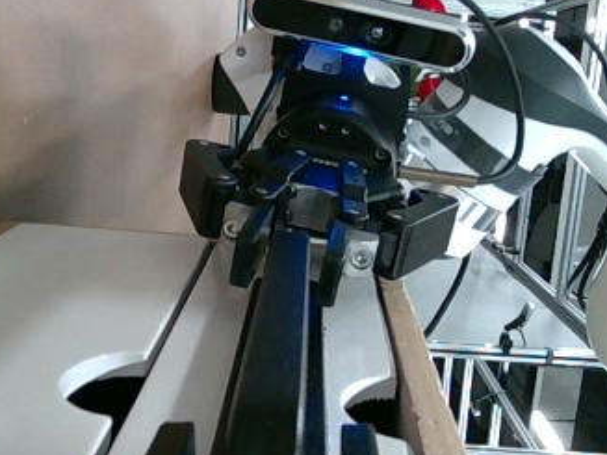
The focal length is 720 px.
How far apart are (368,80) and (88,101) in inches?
9.33

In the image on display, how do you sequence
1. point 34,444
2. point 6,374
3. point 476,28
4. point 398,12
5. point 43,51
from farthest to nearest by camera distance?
point 476,28, point 43,51, point 398,12, point 6,374, point 34,444

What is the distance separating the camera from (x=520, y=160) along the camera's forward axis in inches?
20.58

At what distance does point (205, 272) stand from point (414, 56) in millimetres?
139

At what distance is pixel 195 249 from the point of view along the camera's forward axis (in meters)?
0.351

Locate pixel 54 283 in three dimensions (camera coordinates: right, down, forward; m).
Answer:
(-0.100, 0.022, 0.292)

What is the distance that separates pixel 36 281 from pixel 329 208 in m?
0.129

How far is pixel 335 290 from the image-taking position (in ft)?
0.955

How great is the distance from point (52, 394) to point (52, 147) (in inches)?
10.88

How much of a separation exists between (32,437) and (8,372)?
0.125 feet

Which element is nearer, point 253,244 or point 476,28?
point 253,244

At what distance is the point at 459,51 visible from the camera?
33.1cm

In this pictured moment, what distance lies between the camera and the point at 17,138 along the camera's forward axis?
39.5cm

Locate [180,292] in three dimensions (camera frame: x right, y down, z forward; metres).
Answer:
(-0.049, 0.026, 0.293)

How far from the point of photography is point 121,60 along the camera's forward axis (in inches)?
23.29

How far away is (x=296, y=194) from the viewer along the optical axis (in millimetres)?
327

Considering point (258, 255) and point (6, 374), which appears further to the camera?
point (258, 255)

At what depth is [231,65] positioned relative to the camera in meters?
0.472

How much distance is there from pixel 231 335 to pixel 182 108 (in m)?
0.696

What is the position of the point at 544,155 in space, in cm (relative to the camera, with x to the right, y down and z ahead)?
(17.9, -5.4, 52.8)

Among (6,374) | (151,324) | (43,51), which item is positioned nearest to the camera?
(6,374)

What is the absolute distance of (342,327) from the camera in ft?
0.887

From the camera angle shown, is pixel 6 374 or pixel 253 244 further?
pixel 253 244
